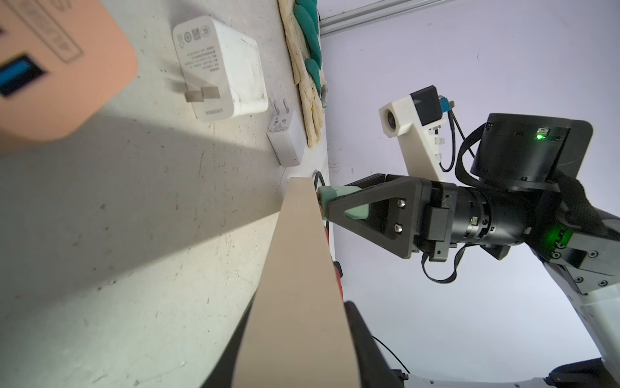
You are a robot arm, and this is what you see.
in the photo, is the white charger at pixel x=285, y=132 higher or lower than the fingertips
higher

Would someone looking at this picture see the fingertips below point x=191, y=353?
no

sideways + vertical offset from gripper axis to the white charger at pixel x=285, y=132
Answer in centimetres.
left 2.0 centimetres / up 3.7 centimetres

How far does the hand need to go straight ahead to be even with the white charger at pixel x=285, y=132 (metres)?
0.166 metres

